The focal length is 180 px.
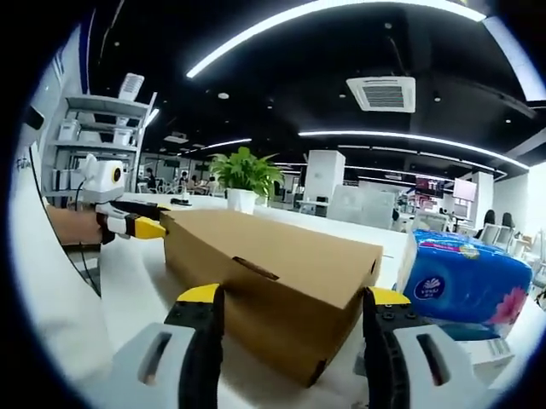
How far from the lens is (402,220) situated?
2501 millimetres

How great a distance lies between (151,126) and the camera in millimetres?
3710

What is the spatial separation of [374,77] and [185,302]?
258.4 cm

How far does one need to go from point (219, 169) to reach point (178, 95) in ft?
11.009

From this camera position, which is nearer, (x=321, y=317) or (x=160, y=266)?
(x=321, y=317)

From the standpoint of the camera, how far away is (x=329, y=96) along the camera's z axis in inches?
104.17

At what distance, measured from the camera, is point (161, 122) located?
367.3 cm

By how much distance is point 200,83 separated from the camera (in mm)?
2363

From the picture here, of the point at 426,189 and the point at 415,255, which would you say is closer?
the point at 415,255

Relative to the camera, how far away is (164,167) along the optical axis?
16.100ft

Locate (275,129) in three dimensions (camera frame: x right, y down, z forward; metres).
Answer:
(-0.314, -2.060, 4.430)

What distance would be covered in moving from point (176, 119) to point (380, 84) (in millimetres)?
4708

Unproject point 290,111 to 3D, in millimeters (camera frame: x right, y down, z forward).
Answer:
(55, -2045, 3408)

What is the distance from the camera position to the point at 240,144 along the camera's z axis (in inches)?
209.42

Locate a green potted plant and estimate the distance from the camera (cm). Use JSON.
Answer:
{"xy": [246, 177], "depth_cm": 80.9}

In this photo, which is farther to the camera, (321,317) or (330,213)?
(330,213)

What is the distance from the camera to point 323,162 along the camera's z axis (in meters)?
5.811

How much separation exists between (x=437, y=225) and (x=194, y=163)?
639.1 cm

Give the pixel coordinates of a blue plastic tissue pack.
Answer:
[461,285]
